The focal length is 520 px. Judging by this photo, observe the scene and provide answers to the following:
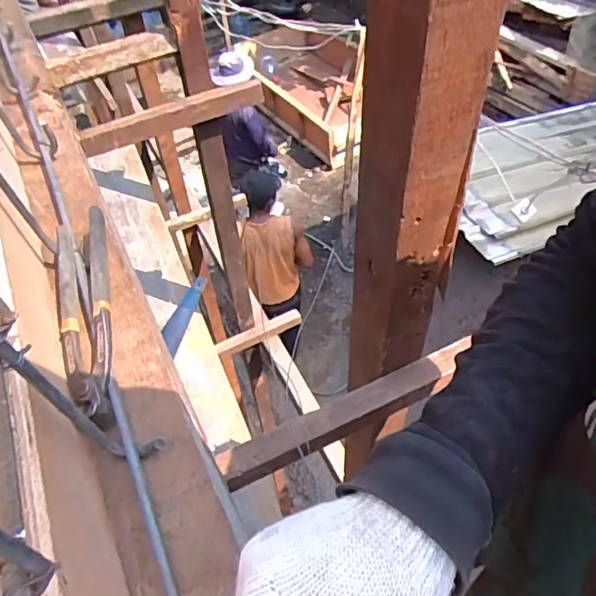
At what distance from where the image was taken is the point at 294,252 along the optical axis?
2.763 meters

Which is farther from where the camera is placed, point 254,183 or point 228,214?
point 254,183

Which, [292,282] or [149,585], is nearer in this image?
[149,585]

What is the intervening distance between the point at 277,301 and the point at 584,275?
262.3 centimetres

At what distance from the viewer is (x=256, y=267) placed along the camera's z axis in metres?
2.732

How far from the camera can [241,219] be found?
2.672 meters

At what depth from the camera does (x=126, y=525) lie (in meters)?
0.371

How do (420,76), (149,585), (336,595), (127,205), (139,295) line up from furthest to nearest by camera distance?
(127,205)
(139,295)
(149,585)
(420,76)
(336,595)

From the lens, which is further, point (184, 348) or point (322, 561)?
point (184, 348)

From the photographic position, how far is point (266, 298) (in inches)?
113.62

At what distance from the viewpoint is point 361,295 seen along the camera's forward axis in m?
0.508

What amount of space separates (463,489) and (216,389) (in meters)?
1.186

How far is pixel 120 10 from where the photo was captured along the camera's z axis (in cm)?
131.4

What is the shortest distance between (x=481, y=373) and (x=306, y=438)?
0.952 ft

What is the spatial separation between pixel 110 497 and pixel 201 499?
0.069 meters

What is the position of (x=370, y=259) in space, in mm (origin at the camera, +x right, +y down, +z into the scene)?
(66, -35, 481)

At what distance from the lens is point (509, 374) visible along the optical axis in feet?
0.925

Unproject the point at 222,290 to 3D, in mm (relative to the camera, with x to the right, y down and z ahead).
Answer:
(-305, -30, 2135)

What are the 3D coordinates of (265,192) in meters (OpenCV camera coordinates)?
(-0.164, -0.527, 2.628)

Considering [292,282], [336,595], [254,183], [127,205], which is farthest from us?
[292,282]

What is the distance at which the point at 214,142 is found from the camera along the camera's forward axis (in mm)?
1050

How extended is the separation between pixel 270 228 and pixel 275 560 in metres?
2.433

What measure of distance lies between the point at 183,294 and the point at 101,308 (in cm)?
121.1
